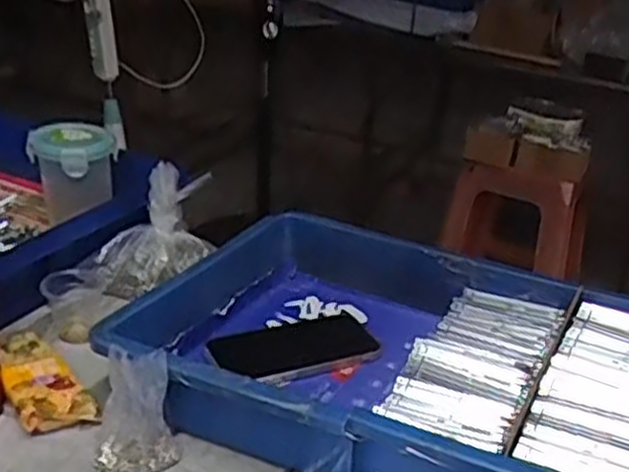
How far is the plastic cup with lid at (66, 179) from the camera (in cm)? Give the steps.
Endpoints: (58, 122), (58, 224)
Real size ≈ 10.9 cm
Apparent size = 224 - 122 = 102 px
Focal length ≈ 770 px
Distance = focal length × real size / apparent size = 770 × 10.9 / 102 = 82.3 cm
